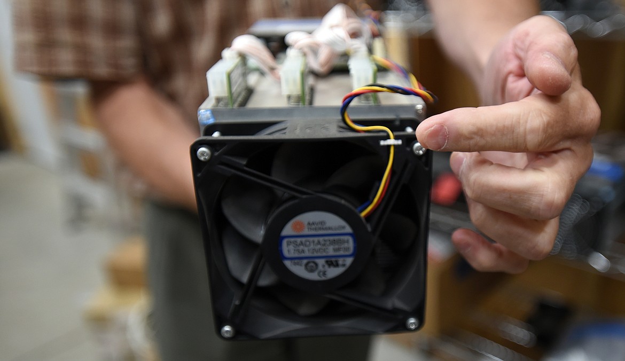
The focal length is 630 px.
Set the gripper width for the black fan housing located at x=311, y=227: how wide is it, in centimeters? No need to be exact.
The black fan housing located at x=311, y=227: about 13 cm.
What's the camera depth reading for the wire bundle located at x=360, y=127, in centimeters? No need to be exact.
It's roughly 32 cm from the lens.
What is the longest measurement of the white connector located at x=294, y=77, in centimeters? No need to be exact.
About 3 cm.
